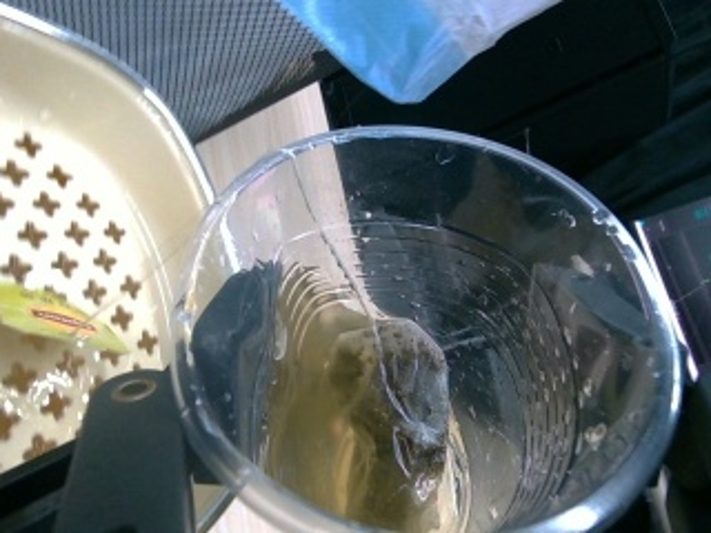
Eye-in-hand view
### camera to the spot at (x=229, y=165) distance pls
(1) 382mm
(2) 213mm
(1)

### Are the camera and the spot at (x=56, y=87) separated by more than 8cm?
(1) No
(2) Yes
(2)

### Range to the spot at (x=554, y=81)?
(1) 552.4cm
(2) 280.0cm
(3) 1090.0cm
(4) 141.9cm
(4)

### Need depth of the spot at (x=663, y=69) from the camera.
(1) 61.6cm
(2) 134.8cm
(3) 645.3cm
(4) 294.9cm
(2)

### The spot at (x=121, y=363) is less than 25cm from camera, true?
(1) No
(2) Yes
(2)

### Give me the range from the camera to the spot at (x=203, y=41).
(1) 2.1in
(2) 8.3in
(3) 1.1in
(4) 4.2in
(2)

